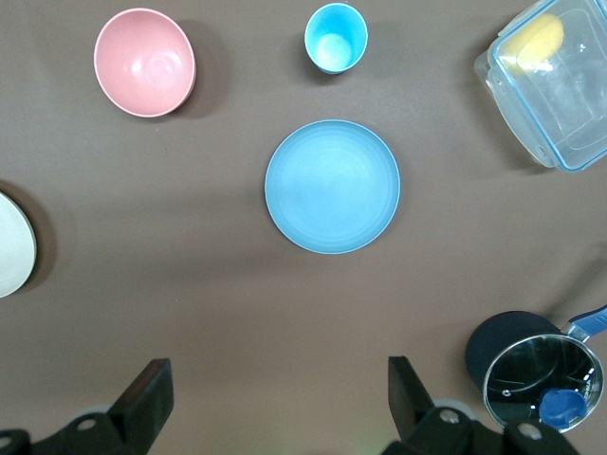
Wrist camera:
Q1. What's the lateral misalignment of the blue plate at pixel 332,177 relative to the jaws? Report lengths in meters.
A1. right by 0.055 meters

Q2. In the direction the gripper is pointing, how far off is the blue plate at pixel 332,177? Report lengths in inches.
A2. approx. 16.1 inches

